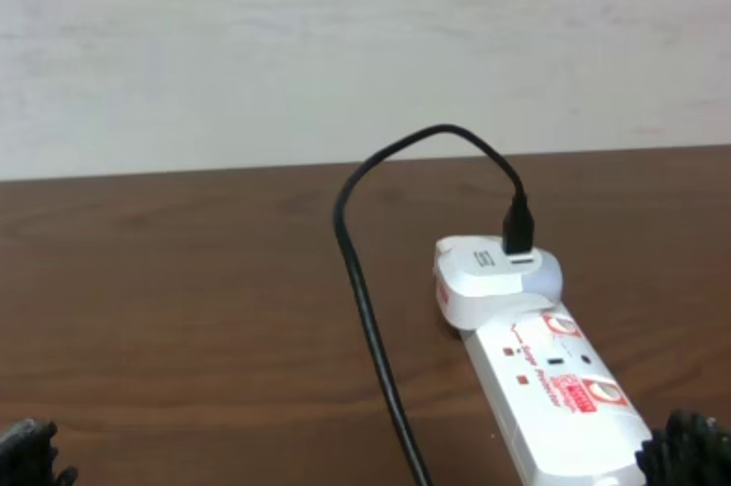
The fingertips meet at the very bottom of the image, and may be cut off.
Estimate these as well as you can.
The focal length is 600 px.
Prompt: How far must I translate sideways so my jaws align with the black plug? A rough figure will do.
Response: 103 mm to the right

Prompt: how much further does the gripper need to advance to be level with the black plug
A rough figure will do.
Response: 254 mm

